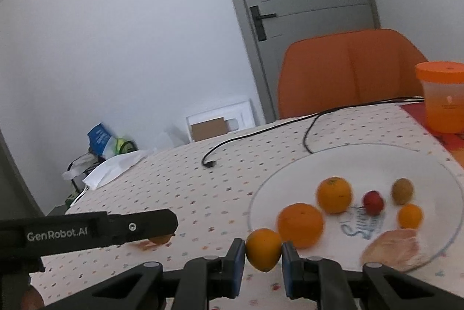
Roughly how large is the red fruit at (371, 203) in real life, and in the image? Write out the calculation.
Physical span ≈ 2.2 cm
Edge pixels: (363, 209), (383, 197)
Span in pixels = √((383 - 363)² + (209 - 197)²) = 23 px
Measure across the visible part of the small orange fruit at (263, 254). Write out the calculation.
Physical span ≈ 2.1 cm
Edge pixels: (263, 228), (263, 271)
Span in pixels = 271 - 228 = 43 px
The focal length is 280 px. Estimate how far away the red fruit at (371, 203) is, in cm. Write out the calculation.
Depth = focal length · physical span / span in pixels = 280 · 2.2 / 23 = 26.8 cm
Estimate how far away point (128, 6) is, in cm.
140.2
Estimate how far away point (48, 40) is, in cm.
144.5
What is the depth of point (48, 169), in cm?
201.5
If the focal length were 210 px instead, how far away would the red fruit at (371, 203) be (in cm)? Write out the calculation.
Depth = focal length · physical span / span in pixels = 210 · 2.2 / 23 = 20.1 cm
